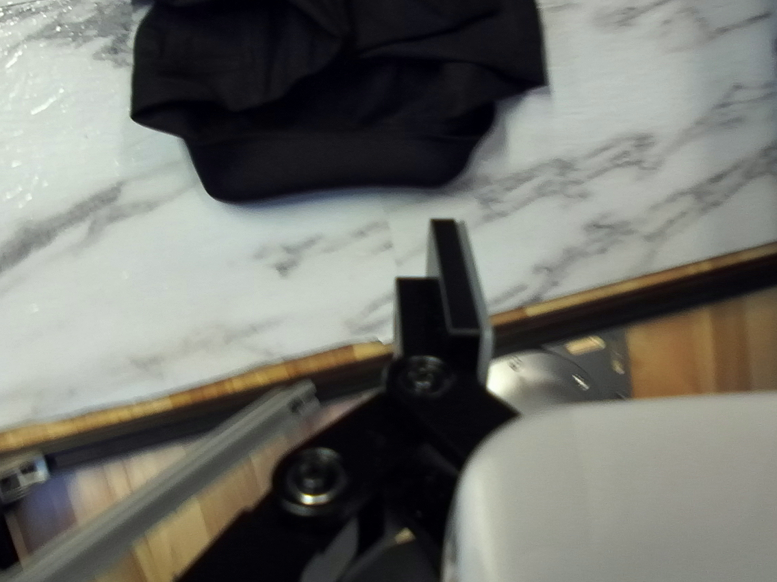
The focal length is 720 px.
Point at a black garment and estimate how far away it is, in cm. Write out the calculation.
Position in the image: (337, 40)
Endpoints: (138, 31), (539, 31)
Size in pixels = 539 - 138 = 401 px
Real size ~ 25.7 cm
Distance = focal length * real size / size in pixels = 720 * 25.7 / 401 = 46.1 cm
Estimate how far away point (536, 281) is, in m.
0.538
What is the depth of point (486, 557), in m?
0.065
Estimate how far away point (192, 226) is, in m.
0.486
